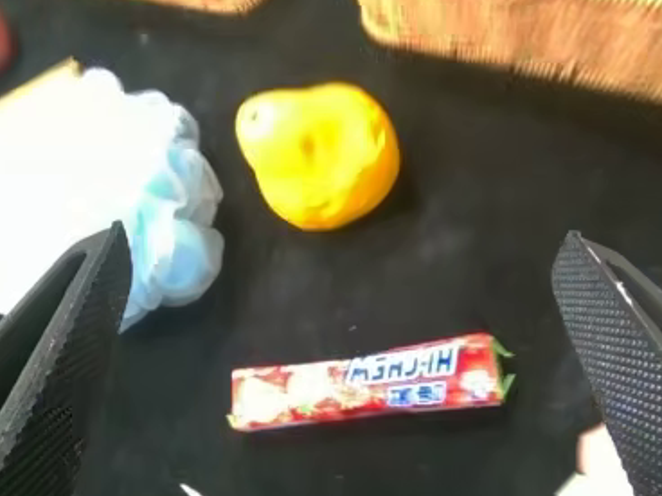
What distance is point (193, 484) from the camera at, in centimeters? 28.4
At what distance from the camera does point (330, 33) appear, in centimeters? 36.7
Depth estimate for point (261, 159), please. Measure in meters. 0.266
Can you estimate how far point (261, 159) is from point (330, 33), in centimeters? 14.0
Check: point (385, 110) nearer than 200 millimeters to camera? nope
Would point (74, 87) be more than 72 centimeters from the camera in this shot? nope
